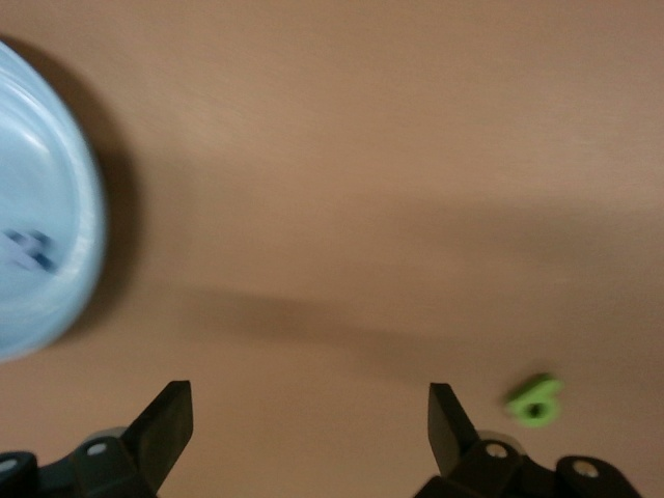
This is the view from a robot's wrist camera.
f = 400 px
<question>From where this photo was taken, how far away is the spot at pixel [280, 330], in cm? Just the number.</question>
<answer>25.3</answer>
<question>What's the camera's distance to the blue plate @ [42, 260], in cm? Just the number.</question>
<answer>25.1</answer>
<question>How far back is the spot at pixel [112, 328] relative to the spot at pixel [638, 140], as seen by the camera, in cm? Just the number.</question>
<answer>4.8</answer>
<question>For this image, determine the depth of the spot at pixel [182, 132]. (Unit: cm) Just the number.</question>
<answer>23.2</answer>
